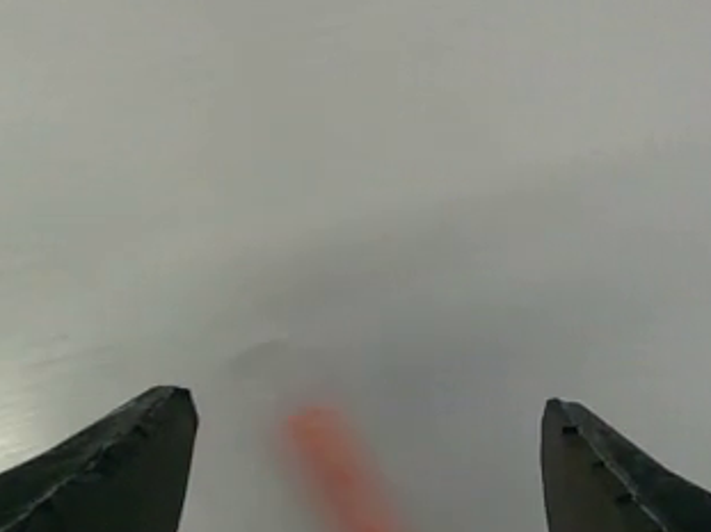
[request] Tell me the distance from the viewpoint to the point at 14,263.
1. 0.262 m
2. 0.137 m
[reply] 1
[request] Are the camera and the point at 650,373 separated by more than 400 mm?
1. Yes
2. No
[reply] 2
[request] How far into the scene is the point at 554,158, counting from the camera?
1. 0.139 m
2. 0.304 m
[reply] 2
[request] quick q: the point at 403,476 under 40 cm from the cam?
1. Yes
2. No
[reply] 1
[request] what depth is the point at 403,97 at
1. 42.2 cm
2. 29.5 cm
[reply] 2
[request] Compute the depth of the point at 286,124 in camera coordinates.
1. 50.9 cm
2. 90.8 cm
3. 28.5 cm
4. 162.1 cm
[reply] 3
